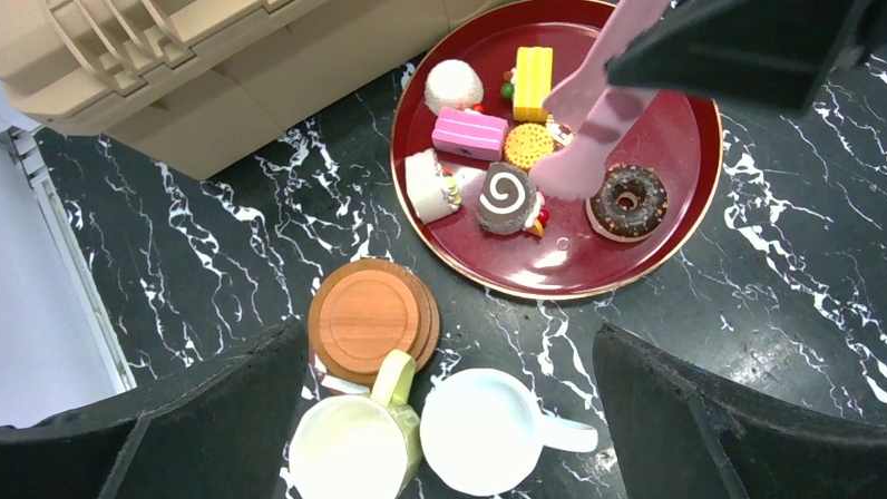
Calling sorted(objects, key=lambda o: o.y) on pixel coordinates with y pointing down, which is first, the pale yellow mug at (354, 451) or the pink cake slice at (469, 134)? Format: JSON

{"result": "the pink cake slice"}

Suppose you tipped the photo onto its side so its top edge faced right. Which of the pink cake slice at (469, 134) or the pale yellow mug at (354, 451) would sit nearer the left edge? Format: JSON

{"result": "the pale yellow mug"}

